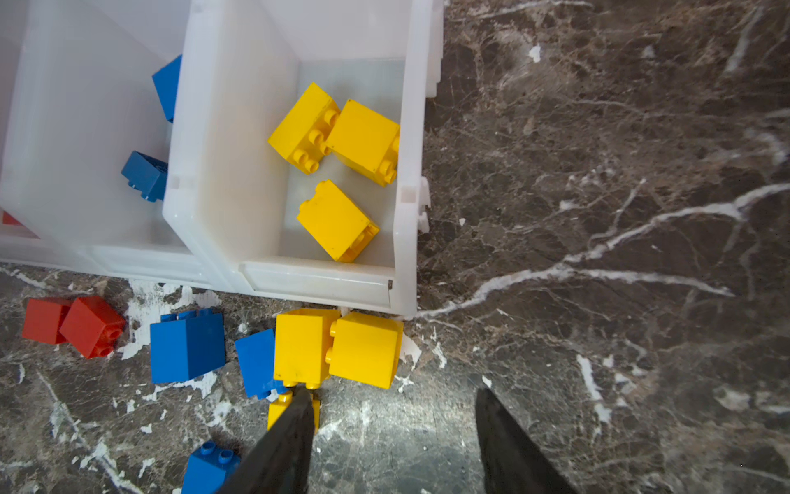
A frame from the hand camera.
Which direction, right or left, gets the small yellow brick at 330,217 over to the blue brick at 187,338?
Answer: left
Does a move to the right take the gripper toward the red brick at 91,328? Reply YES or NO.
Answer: NO
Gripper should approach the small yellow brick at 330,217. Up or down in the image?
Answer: up
